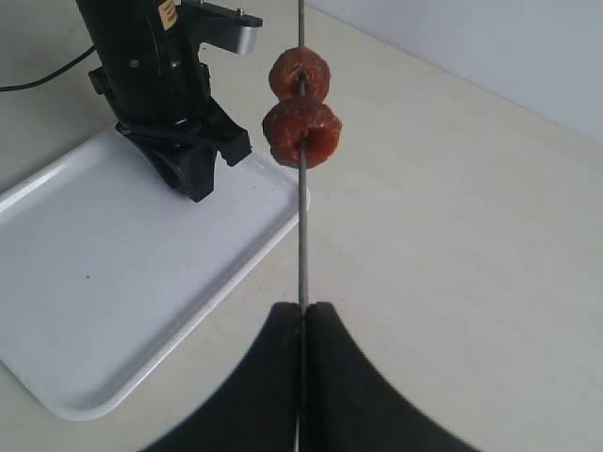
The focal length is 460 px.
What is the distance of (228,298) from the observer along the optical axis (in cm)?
36.5

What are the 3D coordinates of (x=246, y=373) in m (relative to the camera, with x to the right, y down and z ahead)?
(-0.009, 0.029, 0.082)

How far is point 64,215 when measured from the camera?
38.7cm

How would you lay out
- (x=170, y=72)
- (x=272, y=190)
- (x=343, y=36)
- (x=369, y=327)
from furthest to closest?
(x=343, y=36), (x=272, y=190), (x=369, y=327), (x=170, y=72)

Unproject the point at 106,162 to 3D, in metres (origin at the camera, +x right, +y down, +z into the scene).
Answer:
(-0.174, -0.041, 0.422)

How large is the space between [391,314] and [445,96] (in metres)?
0.287

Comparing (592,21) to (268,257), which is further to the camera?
(592,21)

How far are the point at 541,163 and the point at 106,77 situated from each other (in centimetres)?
42.9

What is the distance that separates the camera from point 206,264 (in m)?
0.378

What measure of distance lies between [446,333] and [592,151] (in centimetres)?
30.1

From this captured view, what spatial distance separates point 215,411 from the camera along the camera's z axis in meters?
0.071

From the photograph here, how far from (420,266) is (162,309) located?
0.217 meters

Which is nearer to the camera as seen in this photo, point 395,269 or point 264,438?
point 264,438

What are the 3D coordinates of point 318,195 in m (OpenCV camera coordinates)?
(0.018, -0.012, 0.434)

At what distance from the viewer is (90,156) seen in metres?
0.420

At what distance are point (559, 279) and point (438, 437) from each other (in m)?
0.412

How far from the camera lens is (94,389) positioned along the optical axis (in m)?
0.316

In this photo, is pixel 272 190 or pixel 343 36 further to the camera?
pixel 343 36

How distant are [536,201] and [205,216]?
32.3 cm

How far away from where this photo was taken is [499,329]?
38.1cm

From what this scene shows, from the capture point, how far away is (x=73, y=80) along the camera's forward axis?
473 millimetres

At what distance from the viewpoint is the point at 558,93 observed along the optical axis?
1.676 ft

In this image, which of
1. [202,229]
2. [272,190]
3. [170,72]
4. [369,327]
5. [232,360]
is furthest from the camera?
[272,190]
